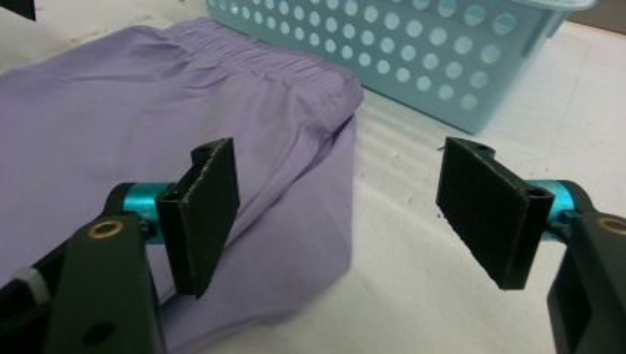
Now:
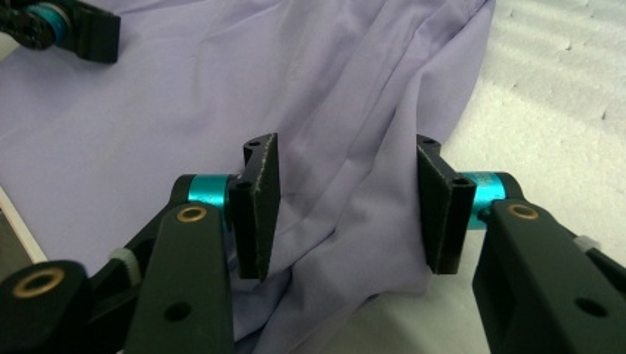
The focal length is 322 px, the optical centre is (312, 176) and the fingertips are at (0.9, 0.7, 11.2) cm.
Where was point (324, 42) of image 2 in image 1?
[232, 125]
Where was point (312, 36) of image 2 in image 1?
[224, 123]
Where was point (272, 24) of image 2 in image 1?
[198, 109]
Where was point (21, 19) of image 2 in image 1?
out of view
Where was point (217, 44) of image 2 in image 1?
[153, 116]
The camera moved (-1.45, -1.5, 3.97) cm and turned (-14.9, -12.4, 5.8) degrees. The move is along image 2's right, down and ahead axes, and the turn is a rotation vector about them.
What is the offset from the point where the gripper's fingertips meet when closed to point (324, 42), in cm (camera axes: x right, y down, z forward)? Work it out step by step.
In image 1: (232, 125)
Lens distortion: small
With the camera's turn undone = (232, 125) rotated by (14.9, 12.4, -5.8) degrees = (291, 42)
Shift in x = 291 - 324 = -33 px
Pixels from centre = 291 - 312 = -21 px
Depth = (focal length * move right - pixels from centre * move ahead) / shift = (322 * (-1.45) - (-21) * 3.97) / (-33) = (-466.9 - (-83.37)) / (-33) = -383.53 / (-33) = 11.6 cm
Right of the camera = (x - centre x) * depth / focal length = (324 - 312) * 11.6 / 322 = 0.4 cm
Down from the camera = (y - centre y) * depth / focal length = (42 - 176) * 11.6 / 322 = -4.8 cm
Offset = (right, down, depth) - fingertips = (0.4, -4.8, 11.6) - (0.9, 0.7, 11.2) = (-0.5, -5.5, 0.4) cm
Is that point where the fingertips would close? no
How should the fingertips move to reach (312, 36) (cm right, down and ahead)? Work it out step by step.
In image 1: (224, 123)
Lens distortion: small
With the camera's turn undone = (224, 123) rotated by (14.9, 12.4, -5.8) degrees = (283, 41)
Shift in x = 283 - 312 = -29 px
Pixels from centre = 283 - 312 = -29 px
Depth = (focal length * move right - pixels from centre * move ahead) / shift = (322 * (-1.45) - (-29) * 3.97) / (-29) = (-466.9 - (-115.13)) / (-29) = -351.77 / (-29) = 12.1 cm
Right of the camera = (x - centre x) * depth / focal length = (312 - 312) * 12.1 / 322 = 0.0 cm
Down from the camera = (y - centre y) * depth / focal length = (36 - 176) * 12.1 / 322 = -5.3 cm
Offset = (right, down, depth) - fingertips = (0.0, -5.3, 12.1) - (0.9, 0.7, 11.2) = (-0.9, -6.0, 0.9) cm
Is that point where the fingertips would close? no
